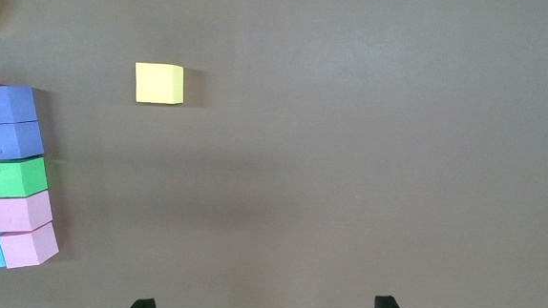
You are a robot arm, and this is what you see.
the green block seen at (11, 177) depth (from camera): 625 mm
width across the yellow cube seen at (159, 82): 73 mm
